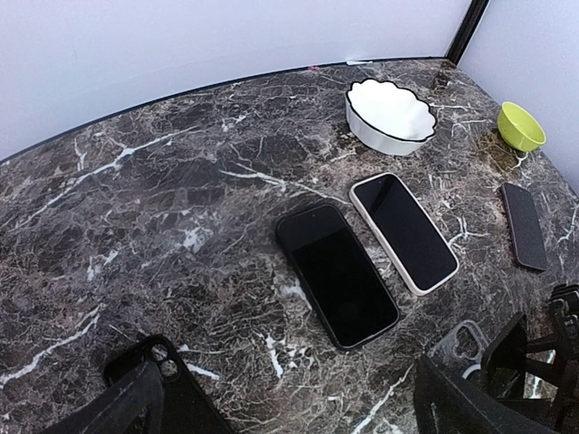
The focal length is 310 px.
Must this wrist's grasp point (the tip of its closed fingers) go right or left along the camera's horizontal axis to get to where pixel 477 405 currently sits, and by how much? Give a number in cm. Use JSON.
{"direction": "right", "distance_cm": 4.6}

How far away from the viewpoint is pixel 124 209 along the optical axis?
0.322 m

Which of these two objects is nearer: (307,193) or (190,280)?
(190,280)

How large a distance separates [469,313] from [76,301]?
426 mm

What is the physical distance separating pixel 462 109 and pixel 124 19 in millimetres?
601

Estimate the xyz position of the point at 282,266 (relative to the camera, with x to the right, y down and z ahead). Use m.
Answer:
(0.000, 0.048, 0.309)

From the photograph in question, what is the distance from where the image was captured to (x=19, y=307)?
24.3 centimetres

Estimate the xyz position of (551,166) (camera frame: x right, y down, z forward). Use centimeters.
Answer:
(56.9, -10.9, 47.8)

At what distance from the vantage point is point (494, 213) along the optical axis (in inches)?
15.07

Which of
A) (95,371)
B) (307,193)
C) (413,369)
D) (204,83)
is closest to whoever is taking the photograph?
(95,371)

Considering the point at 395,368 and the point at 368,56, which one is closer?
the point at 395,368

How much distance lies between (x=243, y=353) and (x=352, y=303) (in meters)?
0.112

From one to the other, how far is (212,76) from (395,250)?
386 mm

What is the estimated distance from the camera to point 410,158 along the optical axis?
415 mm

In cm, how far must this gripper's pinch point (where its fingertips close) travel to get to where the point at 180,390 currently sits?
19.0

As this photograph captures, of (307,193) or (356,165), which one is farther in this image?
(356,165)

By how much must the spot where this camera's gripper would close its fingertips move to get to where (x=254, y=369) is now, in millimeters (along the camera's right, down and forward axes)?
(-27, 80, 161)

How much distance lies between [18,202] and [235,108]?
13.15 inches

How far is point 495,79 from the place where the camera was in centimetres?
61.0

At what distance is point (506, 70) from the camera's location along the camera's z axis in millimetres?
572

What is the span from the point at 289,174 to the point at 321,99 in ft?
0.546

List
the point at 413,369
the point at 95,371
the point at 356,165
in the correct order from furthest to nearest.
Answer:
1. the point at 356,165
2. the point at 413,369
3. the point at 95,371

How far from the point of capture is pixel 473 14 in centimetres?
55.7

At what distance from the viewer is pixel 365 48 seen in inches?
21.97

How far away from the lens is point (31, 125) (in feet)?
1.145

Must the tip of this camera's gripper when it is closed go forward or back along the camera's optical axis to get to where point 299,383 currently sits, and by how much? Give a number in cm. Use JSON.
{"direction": "forward", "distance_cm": 15.8}

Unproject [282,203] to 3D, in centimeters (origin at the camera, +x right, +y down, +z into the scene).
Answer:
(0.1, -1.6, 34.8)
